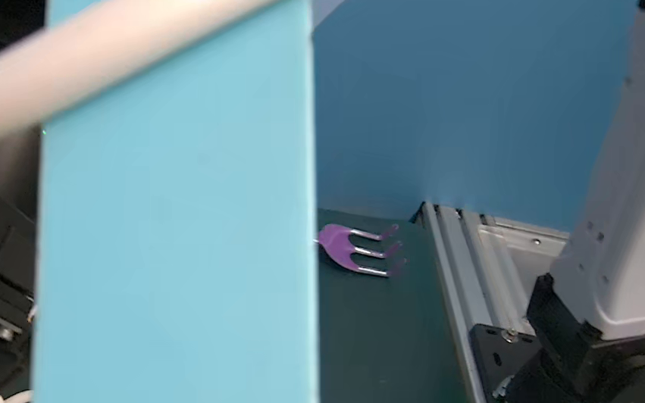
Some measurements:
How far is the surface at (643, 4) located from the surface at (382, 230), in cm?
Just about 37.3 cm.
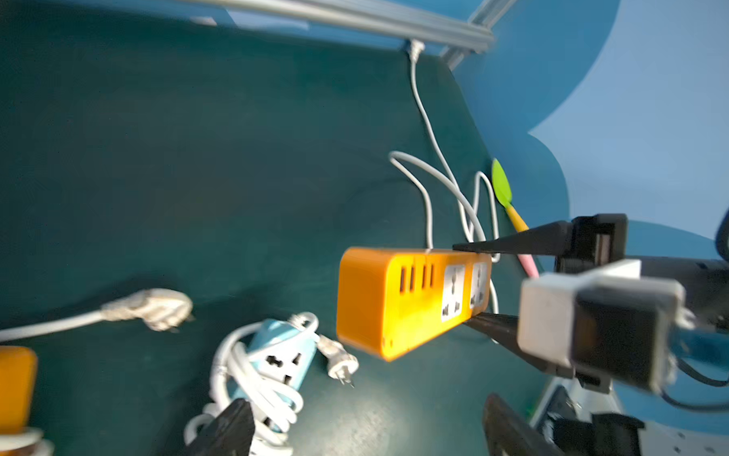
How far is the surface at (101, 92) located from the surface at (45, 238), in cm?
Just about 14.2 cm.
